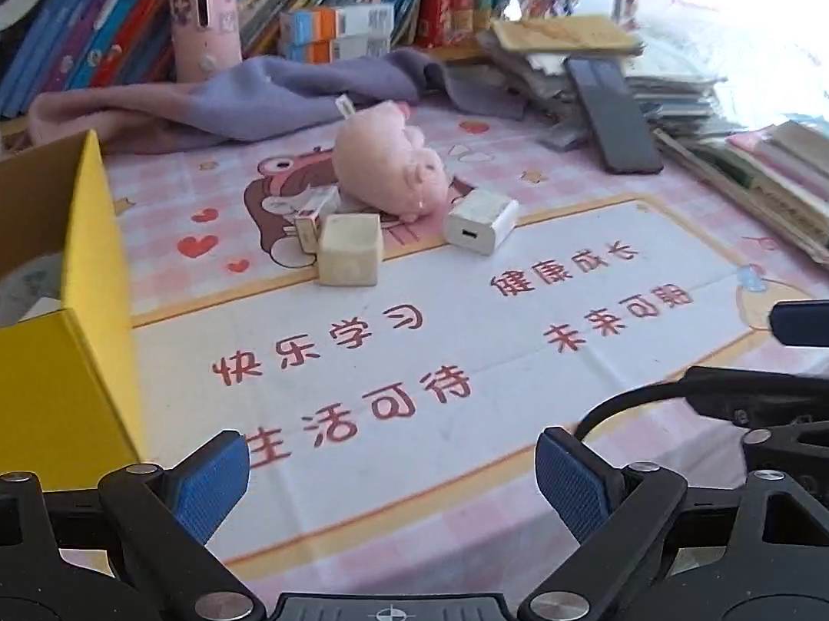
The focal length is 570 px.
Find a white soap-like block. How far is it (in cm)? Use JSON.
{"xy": [479, 222], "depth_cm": 41.9}
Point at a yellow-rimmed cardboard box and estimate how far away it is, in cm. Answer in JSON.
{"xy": [31, 371], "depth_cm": 19.3}
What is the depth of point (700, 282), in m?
0.409
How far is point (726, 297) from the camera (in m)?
0.394
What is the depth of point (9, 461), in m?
0.212
